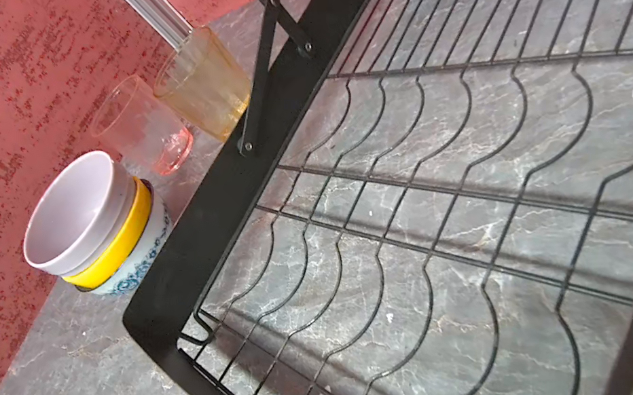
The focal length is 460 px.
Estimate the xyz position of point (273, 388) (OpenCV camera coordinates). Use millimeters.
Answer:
(-28, 119, 296)

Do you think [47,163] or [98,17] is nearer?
[47,163]

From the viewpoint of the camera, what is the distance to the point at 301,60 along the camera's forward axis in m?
0.388

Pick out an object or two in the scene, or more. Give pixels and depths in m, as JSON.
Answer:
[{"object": "rack", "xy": [170, 274], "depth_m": 0.336}]

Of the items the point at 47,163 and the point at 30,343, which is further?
the point at 47,163

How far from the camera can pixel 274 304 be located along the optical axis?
332 mm

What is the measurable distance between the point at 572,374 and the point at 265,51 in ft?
0.923

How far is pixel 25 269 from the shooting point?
2.149ft

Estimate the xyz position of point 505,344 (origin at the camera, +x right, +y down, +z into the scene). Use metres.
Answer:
(0.094, 0.069, 0.222)

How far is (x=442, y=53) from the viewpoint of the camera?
33.7 cm

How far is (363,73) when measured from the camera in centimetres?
37.7

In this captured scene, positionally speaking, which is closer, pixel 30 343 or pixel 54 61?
pixel 30 343

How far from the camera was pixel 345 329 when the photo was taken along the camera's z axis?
0.284 metres

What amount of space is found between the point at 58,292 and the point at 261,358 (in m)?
0.419

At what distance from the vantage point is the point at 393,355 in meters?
0.255

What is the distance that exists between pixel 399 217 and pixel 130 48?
662 millimetres

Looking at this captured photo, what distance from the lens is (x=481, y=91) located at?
0.993 ft

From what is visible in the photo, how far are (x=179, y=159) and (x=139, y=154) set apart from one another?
4.7cm
